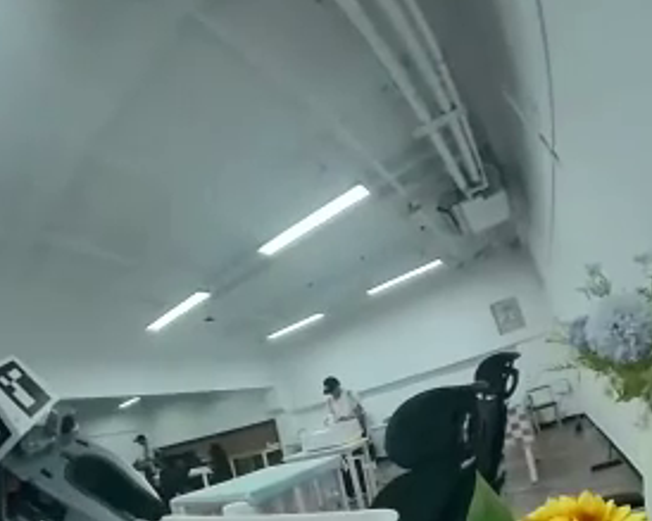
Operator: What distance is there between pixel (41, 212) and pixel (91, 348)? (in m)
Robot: About 2.378 m.
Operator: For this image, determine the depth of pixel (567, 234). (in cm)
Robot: About 269.6 cm.
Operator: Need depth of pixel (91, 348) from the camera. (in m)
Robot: About 4.513 m.
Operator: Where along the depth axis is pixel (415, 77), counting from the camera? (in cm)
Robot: About 240.0 cm.
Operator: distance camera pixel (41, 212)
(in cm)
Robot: About 310.8 cm.
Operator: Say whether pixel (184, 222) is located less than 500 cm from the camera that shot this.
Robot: Yes.
